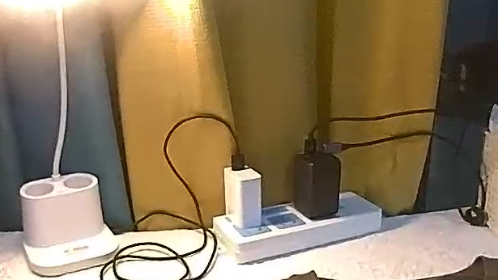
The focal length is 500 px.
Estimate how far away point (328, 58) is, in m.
0.546
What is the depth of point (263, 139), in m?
0.553
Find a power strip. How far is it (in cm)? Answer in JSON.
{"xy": [283, 234], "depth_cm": 52.7}
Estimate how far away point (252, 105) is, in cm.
53.2
